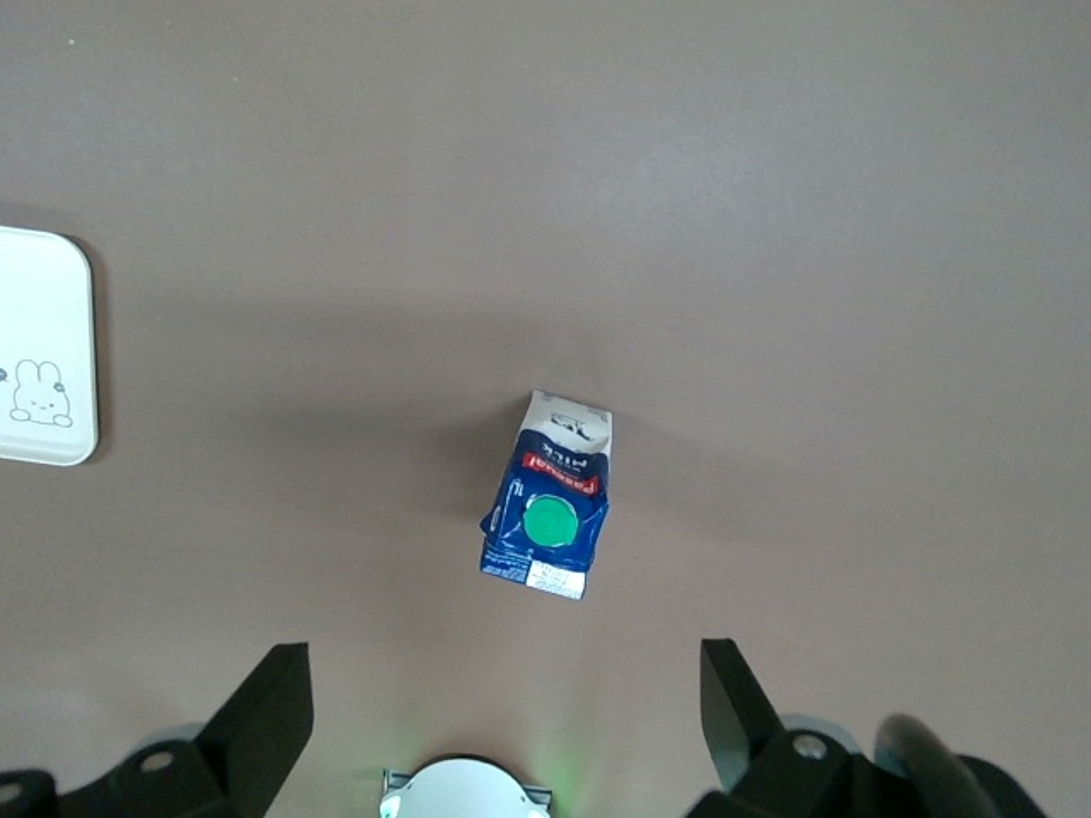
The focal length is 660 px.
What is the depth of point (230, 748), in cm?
11.4
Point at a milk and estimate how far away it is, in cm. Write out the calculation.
Pixel: (549, 512)
Endpoints: (502, 479), (608, 510)
Span in pixels = sqrt((608 - 502)^2 + (510 - 479)^2) = 110 px
Real span: about 7.3 cm
Depth = focal length * real span / span in pixels = 660 * 7.3 / 110 = 43.8 cm
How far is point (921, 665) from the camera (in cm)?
66.6
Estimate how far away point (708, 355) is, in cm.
59.2
